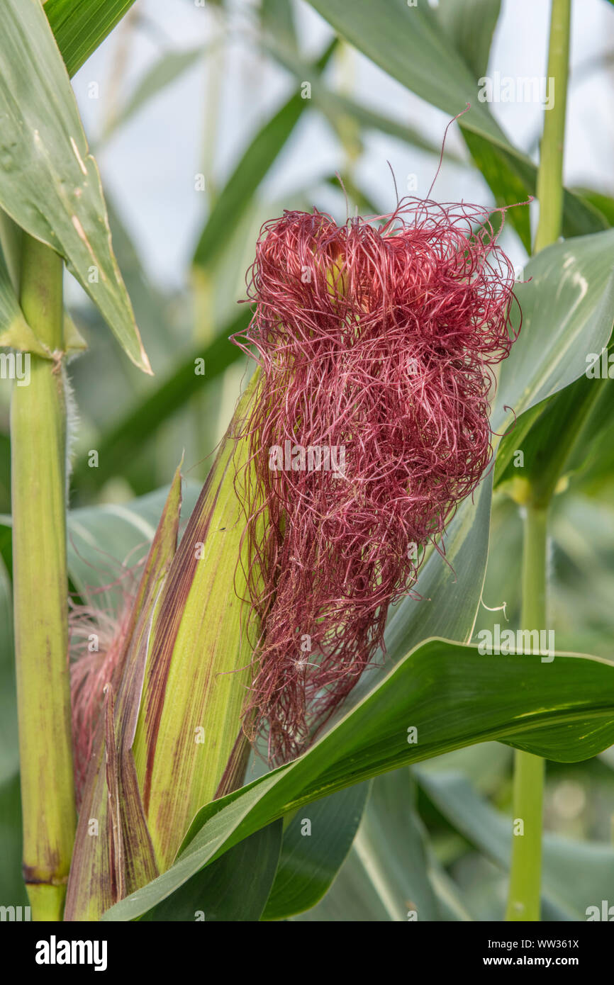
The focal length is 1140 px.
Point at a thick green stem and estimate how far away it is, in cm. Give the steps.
Position in the image: (40, 589)
Edges: (40, 244), (45, 919)
Span in pixels = sqrt((45 - 40)^2 + (919 - 244)^2) = 675 px
Actual span: about 24.0 cm
Distance = focal length * actual span / span in pixels = 1140 * 24.0 / 675 = 40.5 cm
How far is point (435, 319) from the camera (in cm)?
39.7
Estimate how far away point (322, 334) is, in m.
0.391
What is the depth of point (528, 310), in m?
0.495
